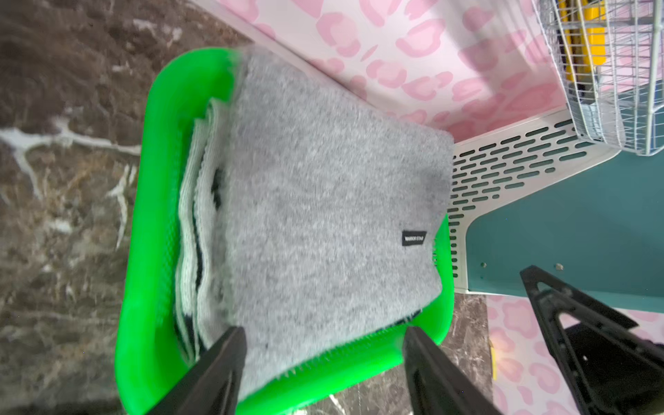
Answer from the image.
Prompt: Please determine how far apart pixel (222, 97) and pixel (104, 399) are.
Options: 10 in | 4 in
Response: 10 in

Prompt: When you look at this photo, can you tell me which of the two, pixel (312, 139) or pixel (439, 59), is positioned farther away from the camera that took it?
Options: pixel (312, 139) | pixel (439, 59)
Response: pixel (439, 59)

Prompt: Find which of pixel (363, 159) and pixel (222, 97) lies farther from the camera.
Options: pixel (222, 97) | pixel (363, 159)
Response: pixel (363, 159)

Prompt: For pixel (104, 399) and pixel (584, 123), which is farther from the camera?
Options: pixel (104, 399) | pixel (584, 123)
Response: pixel (584, 123)

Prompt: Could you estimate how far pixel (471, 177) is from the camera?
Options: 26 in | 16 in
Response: 16 in

